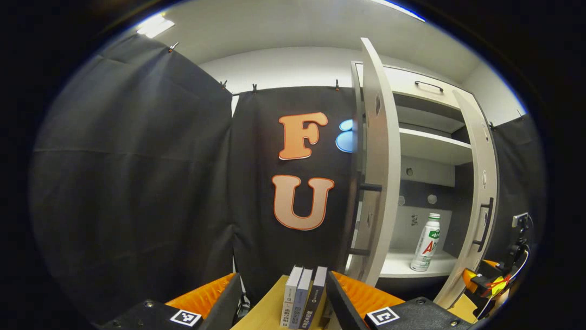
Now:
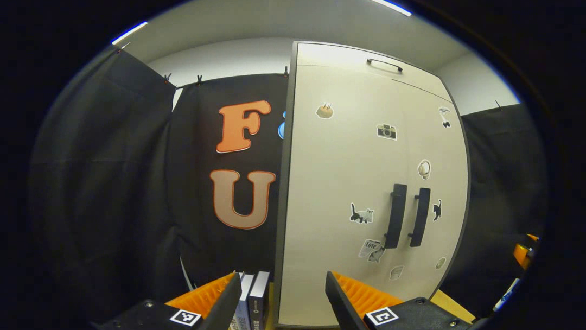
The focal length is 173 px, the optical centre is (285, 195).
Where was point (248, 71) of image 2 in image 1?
[301, 81]
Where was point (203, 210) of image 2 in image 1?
[260, 211]
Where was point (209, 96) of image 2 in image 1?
[267, 105]
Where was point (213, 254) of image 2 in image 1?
[266, 254]
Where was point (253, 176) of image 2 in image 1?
[313, 182]
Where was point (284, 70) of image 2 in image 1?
[335, 84]
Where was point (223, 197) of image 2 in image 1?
[284, 200]
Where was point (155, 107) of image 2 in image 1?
[217, 112]
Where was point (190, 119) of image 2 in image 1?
[250, 125]
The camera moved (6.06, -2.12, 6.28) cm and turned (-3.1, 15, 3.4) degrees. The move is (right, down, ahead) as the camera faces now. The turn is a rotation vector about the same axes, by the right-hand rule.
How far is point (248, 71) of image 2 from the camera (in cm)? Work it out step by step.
In image 1: (301, 81)
Lens distortion: too large to triangulate
Estimated depth ≈ 87.0 cm
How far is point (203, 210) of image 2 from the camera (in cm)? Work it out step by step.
In image 1: (260, 211)
Lens distortion: too large to triangulate
Estimated depth ≈ 81.7 cm
